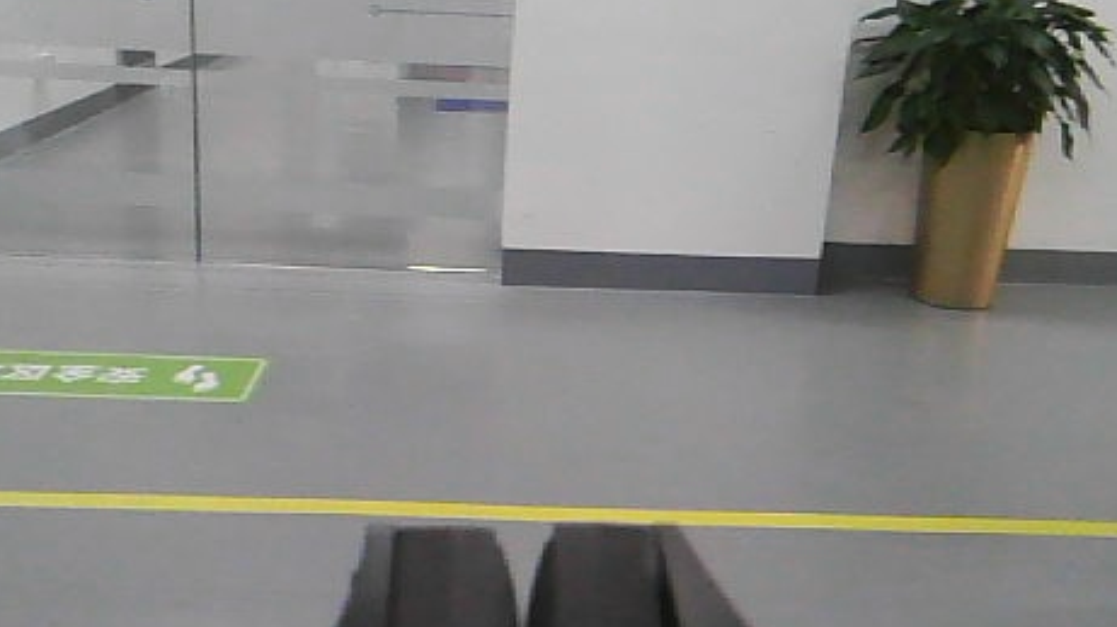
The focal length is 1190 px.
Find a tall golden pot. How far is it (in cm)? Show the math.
Position in the image: (967, 206)
Edges: (960, 309), (980, 136)
Span in pixels = √((980 - 960)² + (309 - 136)²) = 174 px
Real span ≈ 51.3 cm
Depth = focal length · real span / span in pixels = 1190 · 51.3 / 174 = 350.8 cm
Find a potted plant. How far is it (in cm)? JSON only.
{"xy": [984, 61], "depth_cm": 324.8}
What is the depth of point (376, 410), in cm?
259.7
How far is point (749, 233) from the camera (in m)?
3.539
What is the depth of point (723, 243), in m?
3.545
